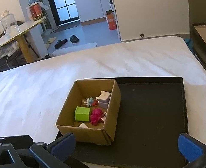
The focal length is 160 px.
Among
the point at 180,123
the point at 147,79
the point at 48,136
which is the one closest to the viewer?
the point at 180,123

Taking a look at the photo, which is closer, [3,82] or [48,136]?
[48,136]

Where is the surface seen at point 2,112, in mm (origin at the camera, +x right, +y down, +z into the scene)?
(-529, 135, 706)

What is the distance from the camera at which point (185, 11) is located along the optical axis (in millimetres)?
1493

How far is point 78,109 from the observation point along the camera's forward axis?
0.506m

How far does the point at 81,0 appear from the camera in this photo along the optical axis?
8.355 ft

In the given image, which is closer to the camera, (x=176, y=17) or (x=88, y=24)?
(x=176, y=17)

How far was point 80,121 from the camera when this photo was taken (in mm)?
515

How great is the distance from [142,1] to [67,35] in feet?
5.053

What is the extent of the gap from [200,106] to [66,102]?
16.78 inches

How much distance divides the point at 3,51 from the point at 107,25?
1.630 metres

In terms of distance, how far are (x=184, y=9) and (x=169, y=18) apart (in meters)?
0.211

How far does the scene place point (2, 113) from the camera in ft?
2.297

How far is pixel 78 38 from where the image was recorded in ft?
7.898

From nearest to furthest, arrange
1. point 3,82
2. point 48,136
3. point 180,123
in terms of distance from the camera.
1. point 180,123
2. point 48,136
3. point 3,82

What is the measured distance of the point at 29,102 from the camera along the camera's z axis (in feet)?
2.307

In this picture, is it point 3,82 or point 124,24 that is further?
point 124,24

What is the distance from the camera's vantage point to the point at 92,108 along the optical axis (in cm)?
54.6

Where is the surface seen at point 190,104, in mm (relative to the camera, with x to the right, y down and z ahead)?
(280, 65, 456)

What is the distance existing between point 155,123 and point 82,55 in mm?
619

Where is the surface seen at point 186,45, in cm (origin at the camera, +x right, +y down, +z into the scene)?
(42.4, -20.6, 73.3)

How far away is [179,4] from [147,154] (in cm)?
166.2

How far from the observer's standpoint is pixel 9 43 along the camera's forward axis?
63.79 inches
